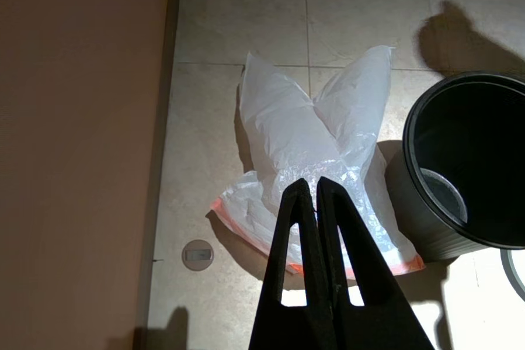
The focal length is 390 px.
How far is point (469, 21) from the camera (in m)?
1.074
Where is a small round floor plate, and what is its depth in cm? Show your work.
Position in the image: (197, 255)
Opposite edges: (181, 255), (214, 255)
Size in pixels = 214 − 181 = 33 px
Real size ≈ 6.3 cm
Distance from the camera = focal length × real size / size in pixels = 390 × 6.3 / 33 = 74.5 cm
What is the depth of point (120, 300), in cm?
58.6
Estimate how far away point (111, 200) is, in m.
0.554
